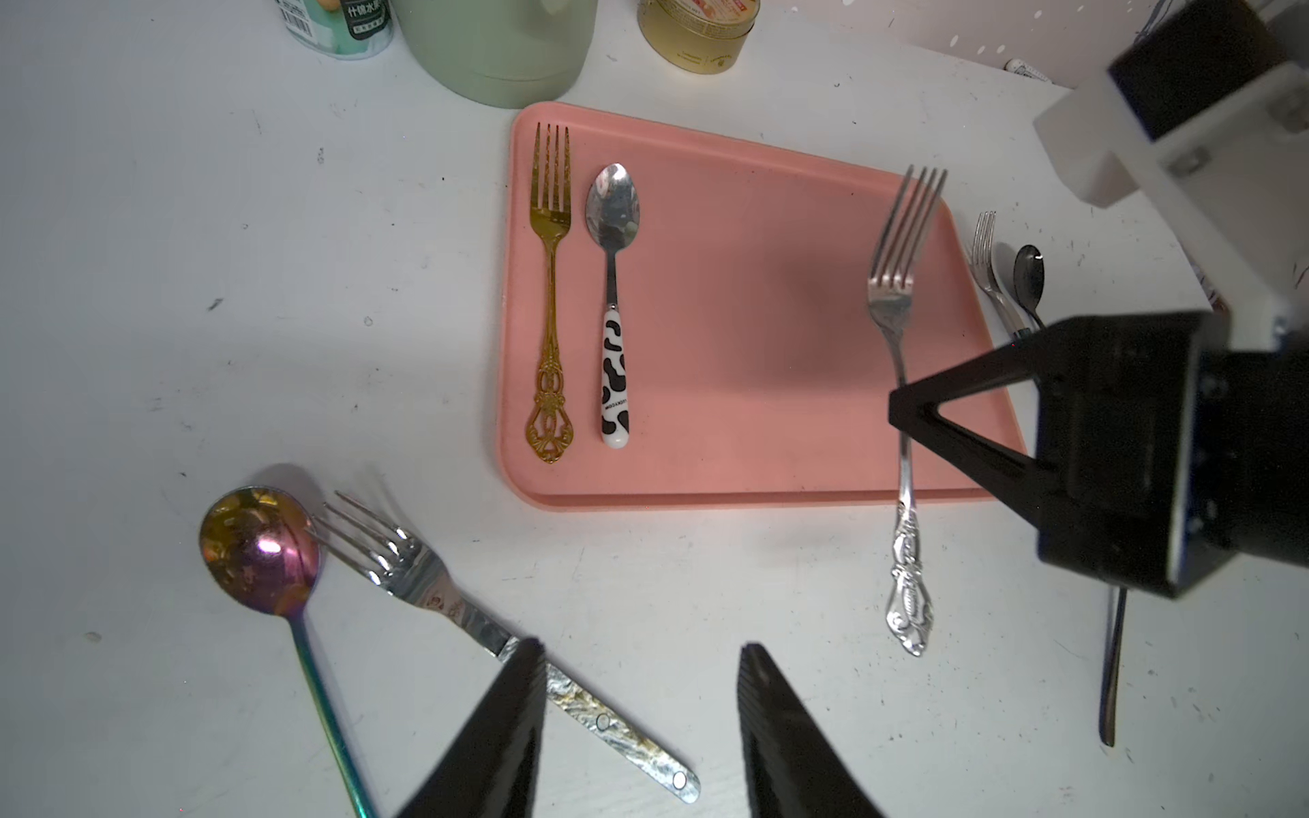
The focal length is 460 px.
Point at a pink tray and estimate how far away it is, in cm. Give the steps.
Position in the image: (761, 379)
Endpoints: (696, 504), (700, 133)
Apparent size = √((700 - 696)² + (504 - 133)²) = 371 px
Actual size ≈ 27.0 cm
Depth = focal length × actual size / apparent size = 460 × 27.0 / 371 = 33.5 cm
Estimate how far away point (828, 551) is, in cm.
28.8
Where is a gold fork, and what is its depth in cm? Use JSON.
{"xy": [552, 208], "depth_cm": 30.6}
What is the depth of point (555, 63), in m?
0.310
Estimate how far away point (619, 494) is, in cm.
26.1
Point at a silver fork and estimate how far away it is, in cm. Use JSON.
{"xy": [402, 566], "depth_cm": 22.2}
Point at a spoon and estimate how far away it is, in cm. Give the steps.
Position in the image: (611, 202)
Endpoints: (612, 164), (612, 447)
Apparent size = 447 - 164 = 283 px
Actual size ≈ 18.0 cm
Depth = focal length × actual size / apparent size = 460 × 18.0 / 283 = 29.3 cm
